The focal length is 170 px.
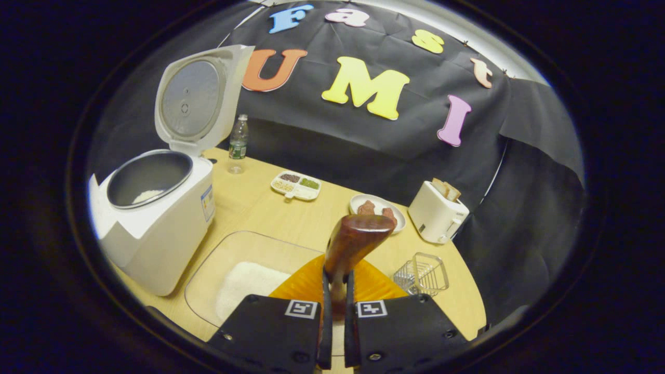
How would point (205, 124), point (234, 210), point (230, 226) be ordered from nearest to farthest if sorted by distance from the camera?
point (205, 124)
point (230, 226)
point (234, 210)

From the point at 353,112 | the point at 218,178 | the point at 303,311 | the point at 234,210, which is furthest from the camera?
the point at 353,112

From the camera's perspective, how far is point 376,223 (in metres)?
0.08

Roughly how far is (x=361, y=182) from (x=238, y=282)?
69.4cm

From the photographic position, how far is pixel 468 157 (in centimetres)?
68.5

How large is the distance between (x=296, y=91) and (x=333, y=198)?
564 mm

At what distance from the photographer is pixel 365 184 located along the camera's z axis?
2.615ft

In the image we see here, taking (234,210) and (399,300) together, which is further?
(234,210)

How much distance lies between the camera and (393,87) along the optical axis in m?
0.60

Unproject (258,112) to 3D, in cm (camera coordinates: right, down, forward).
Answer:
(-35.9, -41.5, 65.3)

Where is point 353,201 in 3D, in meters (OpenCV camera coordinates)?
(0.060, 0.044, 0.546)

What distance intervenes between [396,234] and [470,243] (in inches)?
28.31

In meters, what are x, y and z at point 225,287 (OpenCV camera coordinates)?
(-0.172, 0.175, 0.177)

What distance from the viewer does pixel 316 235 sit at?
38.1 cm

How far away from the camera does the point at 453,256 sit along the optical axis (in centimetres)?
40.5

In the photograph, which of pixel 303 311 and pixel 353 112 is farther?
pixel 353 112

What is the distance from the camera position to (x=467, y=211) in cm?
39.9

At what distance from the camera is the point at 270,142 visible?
72.0 cm

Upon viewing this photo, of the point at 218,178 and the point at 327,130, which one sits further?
the point at 327,130

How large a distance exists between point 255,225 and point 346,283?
0.31 m

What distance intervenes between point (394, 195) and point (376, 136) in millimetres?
342

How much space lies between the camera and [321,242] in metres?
0.36

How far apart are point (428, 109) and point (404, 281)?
0.80 meters
